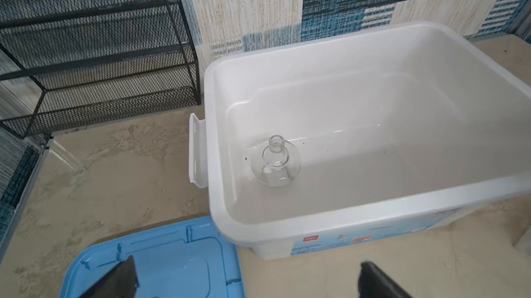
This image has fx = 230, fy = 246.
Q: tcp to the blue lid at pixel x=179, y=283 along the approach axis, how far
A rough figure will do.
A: ~14 centimetres
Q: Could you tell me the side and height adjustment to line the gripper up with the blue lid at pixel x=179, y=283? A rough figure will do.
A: left: 9 centimetres / down: 21 centimetres
